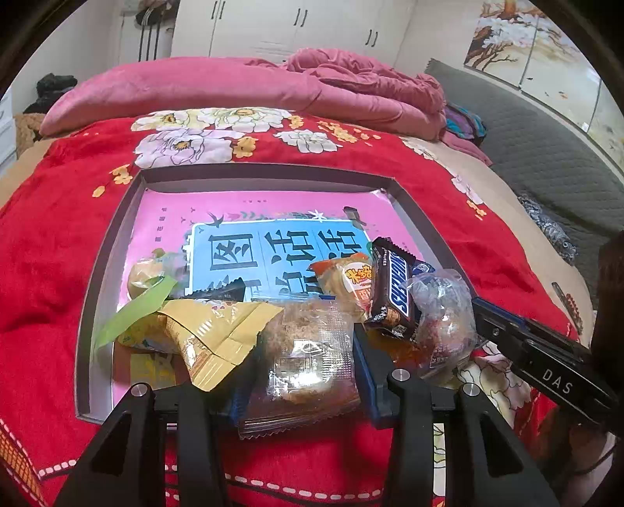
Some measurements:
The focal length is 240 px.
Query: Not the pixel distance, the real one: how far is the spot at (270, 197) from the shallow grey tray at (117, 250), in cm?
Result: about 16.0 cm
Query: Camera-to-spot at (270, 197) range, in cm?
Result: about 24.4 cm
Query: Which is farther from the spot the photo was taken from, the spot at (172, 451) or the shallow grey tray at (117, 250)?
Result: the shallow grey tray at (117, 250)
